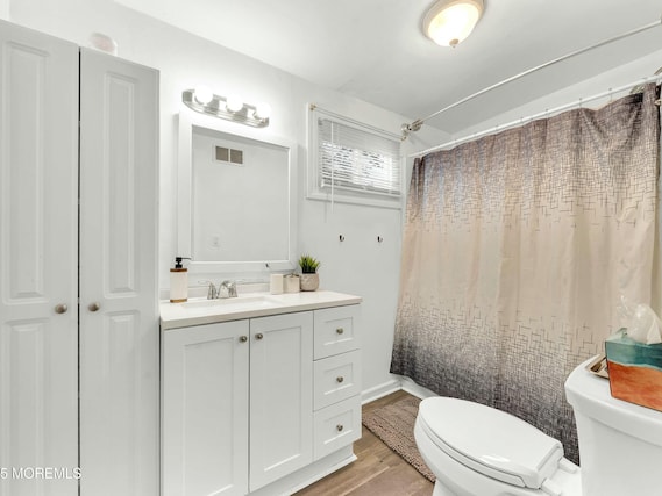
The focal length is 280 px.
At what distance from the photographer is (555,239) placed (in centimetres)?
157

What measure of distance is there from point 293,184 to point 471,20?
4.11 ft

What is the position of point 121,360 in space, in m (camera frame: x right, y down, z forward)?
(-0.76, 0.41, 1.06)

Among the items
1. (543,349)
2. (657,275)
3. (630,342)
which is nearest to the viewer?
(630,342)

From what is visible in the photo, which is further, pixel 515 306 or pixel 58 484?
pixel 515 306

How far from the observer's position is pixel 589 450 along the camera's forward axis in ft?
1.98

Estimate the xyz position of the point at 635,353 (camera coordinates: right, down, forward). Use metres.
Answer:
(0.56, 0.19, 0.51)

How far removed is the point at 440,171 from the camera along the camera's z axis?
2218 millimetres

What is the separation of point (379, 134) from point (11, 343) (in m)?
2.32

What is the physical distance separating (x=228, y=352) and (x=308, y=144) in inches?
55.0

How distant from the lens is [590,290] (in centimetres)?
146

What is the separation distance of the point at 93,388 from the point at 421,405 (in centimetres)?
128

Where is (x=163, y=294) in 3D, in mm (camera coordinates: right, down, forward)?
(-858, 239, 1483)

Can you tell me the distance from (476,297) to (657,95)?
52.6 inches

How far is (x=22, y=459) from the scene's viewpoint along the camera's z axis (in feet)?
3.04

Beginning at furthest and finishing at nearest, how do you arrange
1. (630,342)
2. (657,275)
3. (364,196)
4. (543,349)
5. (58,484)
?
(364,196), (543,349), (657,275), (58,484), (630,342)

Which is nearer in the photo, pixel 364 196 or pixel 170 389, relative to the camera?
pixel 170 389

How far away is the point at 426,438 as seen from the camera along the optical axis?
1.12 meters

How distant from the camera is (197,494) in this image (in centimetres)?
113

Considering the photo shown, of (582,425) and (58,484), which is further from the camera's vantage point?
(58,484)

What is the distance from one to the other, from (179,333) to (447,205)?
75.8 inches

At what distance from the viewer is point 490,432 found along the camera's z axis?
1.07 m

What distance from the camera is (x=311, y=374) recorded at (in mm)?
1421
